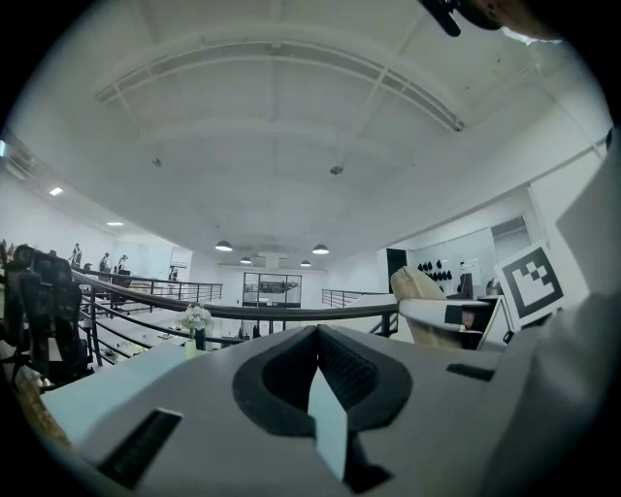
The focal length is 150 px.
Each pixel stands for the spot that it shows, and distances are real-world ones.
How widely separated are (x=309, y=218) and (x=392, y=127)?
3128mm

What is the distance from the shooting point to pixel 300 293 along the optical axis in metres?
6.938

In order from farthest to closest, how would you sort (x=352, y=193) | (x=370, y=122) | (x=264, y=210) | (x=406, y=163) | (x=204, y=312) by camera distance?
(x=264, y=210) → (x=352, y=193) → (x=406, y=163) → (x=370, y=122) → (x=204, y=312)

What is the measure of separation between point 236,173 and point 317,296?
6.180 m

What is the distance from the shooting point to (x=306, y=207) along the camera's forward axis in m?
3.865

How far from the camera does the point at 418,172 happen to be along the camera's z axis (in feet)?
7.038

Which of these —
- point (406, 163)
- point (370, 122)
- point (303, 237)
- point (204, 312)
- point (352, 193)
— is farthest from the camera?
point (303, 237)

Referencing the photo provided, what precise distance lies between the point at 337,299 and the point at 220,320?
5.440 meters

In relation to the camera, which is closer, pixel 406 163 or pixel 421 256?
pixel 406 163

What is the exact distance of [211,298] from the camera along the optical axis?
5233 millimetres

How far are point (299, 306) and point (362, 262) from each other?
3.902 m

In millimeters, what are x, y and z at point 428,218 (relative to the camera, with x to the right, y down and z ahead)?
(1931, -525, 2044)

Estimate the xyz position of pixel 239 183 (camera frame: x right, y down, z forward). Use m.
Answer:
(-1.657, -1.505, 2.950)

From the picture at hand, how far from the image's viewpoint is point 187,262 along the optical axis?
14.680 feet

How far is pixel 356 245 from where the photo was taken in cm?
415.6

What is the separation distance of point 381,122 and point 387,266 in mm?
3360

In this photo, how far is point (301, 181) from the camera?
2.981 metres

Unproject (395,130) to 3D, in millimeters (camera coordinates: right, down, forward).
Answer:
(1286, -1863, 1716)

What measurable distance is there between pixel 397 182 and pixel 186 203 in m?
5.183

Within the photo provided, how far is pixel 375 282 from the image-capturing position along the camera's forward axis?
3.955 meters

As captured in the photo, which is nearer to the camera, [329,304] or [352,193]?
[352,193]

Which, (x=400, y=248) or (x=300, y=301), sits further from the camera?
(x=300, y=301)

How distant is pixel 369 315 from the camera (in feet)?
3.388
